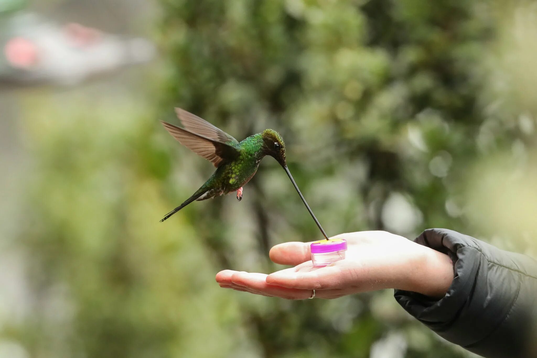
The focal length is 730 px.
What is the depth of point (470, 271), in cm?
67.9
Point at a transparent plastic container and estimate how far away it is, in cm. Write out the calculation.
Pixel: (327, 251)
Endpoints: (311, 257), (346, 244)
Span in pixels = √((346 − 311)² + (257 − 244)²) = 37 px
Real span ≈ 3.3 cm
Depth = focal length × real span / span in pixels = 730 × 3.3 / 37 = 65.1 cm
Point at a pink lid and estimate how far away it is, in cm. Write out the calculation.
Pixel: (328, 245)
Endpoints: (310, 247), (346, 243)
Span in pixels = √((346 − 310)² + (247 − 243)²) = 36 px
Real span ≈ 3.3 cm
Depth = focal length × real span / span in pixels = 730 × 3.3 / 36 = 66.9 cm
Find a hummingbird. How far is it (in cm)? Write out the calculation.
Pixel: (228, 158)
Endpoints: (162, 122), (326, 237)
Span in pixels = √((326 − 162)² + (237 − 122)²) = 200 px
Real span ≈ 17.3 cm
Depth = focal length × real span / span in pixels = 730 × 17.3 / 200 = 63.1 cm
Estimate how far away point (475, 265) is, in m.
0.682
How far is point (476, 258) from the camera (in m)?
0.685
